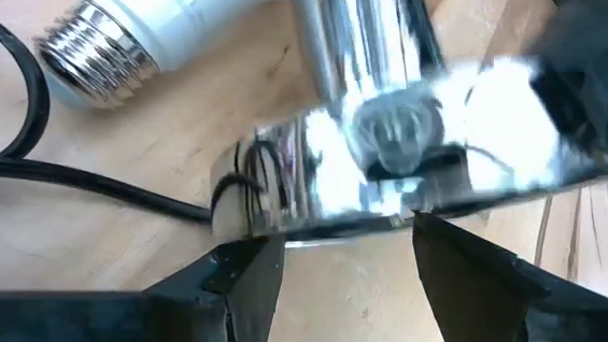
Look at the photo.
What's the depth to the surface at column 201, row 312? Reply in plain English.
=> The depth at the surface at column 201, row 312 is 0.049 meters.
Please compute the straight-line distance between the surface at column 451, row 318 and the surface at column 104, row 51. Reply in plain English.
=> distance from the surface at column 451, row 318 to the surface at column 104, row 51 is roughly 0.109 meters
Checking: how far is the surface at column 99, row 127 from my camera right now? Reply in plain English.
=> The distance between the camera and the surface at column 99, row 127 comes out to 0.105 meters.
